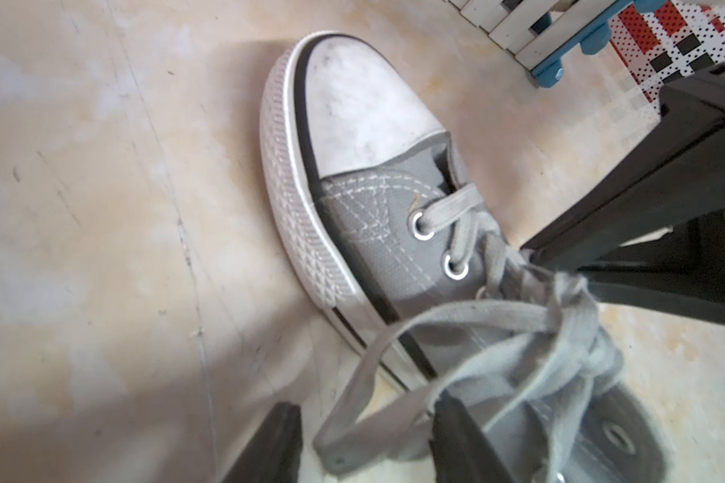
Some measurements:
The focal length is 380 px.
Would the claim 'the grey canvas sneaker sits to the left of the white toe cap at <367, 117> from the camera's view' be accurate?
no
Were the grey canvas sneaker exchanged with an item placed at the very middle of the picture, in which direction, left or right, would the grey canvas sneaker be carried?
left
